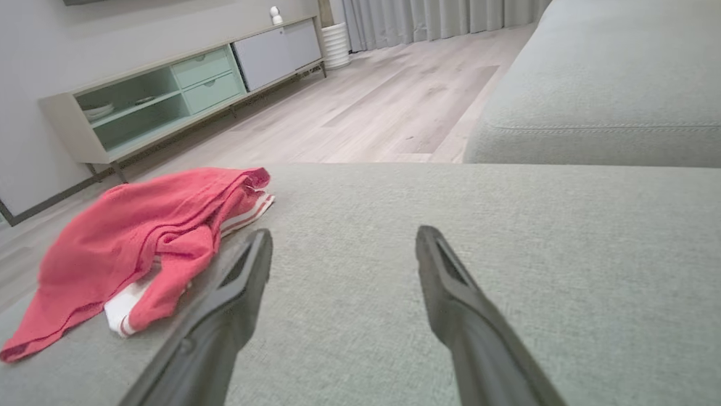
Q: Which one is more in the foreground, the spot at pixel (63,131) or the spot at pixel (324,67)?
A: spot at pixel (63,131)
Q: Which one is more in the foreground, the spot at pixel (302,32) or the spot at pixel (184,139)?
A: spot at pixel (184,139)
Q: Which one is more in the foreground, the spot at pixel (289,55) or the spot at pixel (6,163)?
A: spot at pixel (6,163)
